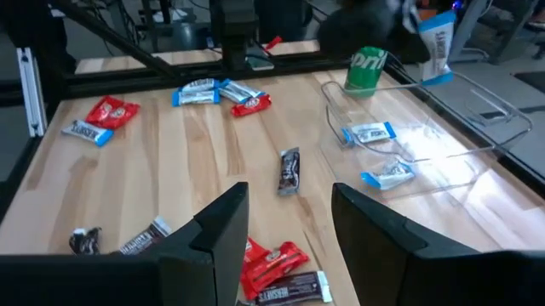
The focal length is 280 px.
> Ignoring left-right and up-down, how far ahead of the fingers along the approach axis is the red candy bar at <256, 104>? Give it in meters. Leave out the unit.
0.44
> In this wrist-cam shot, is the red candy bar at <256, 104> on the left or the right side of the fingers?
left
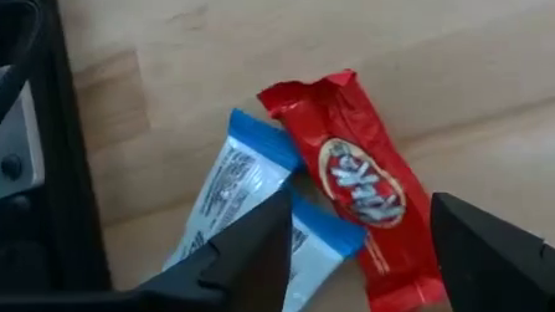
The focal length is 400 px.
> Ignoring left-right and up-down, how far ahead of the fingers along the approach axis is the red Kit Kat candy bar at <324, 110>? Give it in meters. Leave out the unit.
0.03
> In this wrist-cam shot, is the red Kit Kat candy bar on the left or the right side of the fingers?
left
